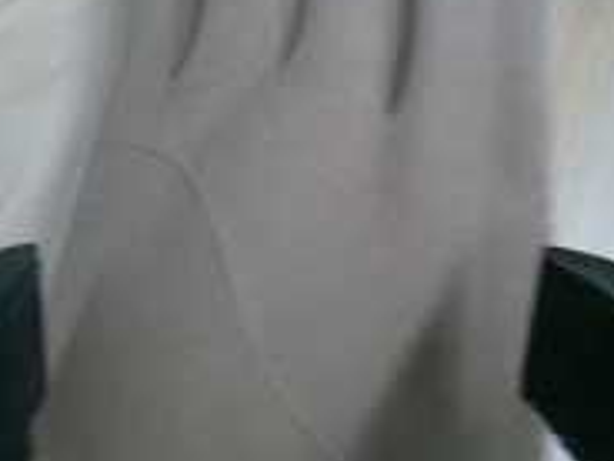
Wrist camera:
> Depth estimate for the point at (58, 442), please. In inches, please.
4.3 inches
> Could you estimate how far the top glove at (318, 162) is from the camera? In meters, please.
0.151 meters
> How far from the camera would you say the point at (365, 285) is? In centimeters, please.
13.7 centimeters
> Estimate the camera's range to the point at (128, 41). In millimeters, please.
164 millimeters
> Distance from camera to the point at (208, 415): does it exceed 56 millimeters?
yes
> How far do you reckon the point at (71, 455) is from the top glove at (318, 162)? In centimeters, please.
7.5 centimeters
